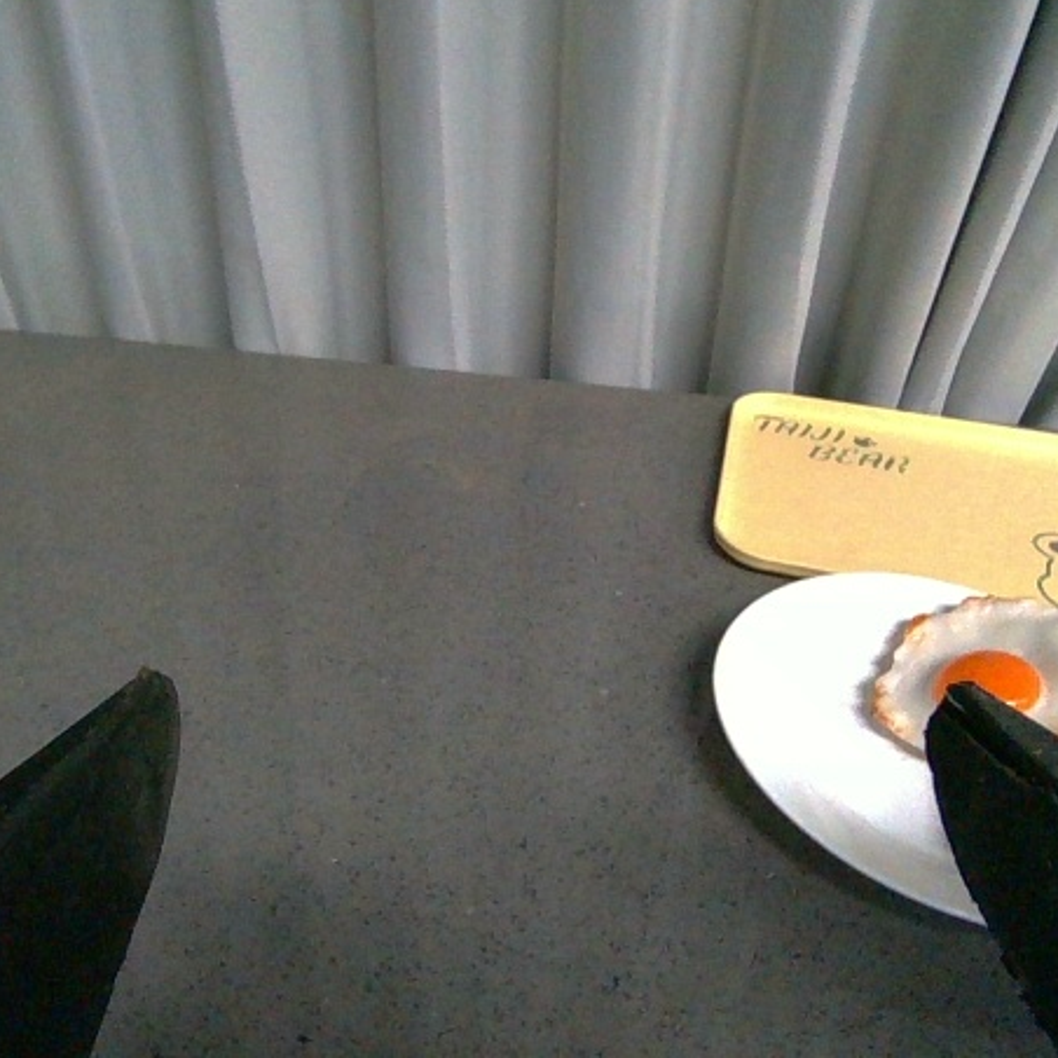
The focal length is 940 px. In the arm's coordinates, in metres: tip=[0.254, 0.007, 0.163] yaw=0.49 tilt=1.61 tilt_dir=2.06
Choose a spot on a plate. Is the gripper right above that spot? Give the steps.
Plate: at (815, 710)
Spot straight below the gripper: below the picture
Gap right in the picture ≈ 0.162 m
Gap up in the picture ≈ 0.261 m
Picture right, in the arm's axes = (cos(yaw), sin(yaw)) = (cos(0.49), sin(0.49)) = (0.882, 0.471)
Picture up, in the arm's axes = (-sin(yaw), cos(yaw)) = (-0.471, 0.882)
Move = gap right * picture right + gap up * picture up = 0.162 * (0.882, 0.471) + 0.261 * (-0.471, 0.882) = (0.020, 0.307) m
Target = tip + move = (0.254, 0.007) + (0.020, 0.307) = (0.274, 0.314) m
Length of the move = sqrt(0.020^2 + 0.307^2) = 0.308 m
Lined up (within 0.02 m)? 0.308 >= 0.02, so no
